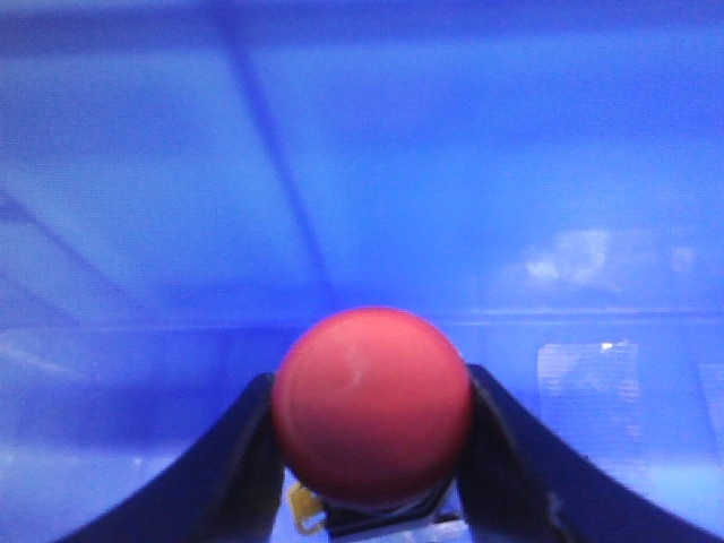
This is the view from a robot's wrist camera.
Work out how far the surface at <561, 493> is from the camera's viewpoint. 71 mm
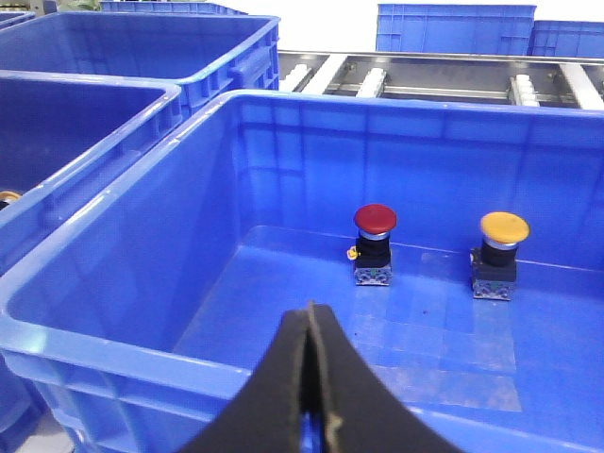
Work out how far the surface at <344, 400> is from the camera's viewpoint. 74 mm
